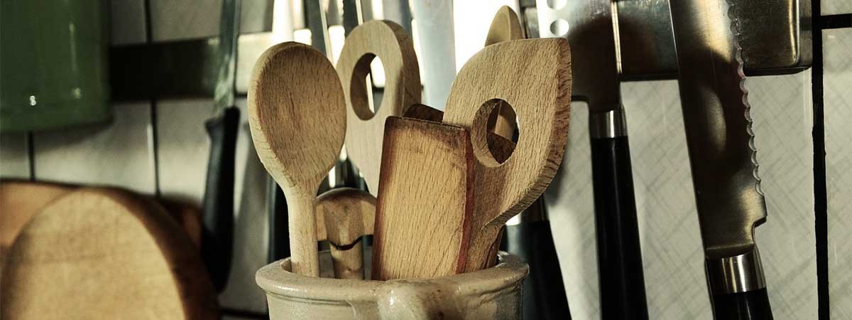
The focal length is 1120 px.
Question: How wide does the wooden kitchen utensil at (537, 136) measure? Answer in millimeters. A rough figure will do. Just the number.
Answer: 78

Question: Depth of the wooden kitchen utensil at (537, 136) from the viewer? Answer in millimeters. A rough figure will do. Just the number.
Answer: 681

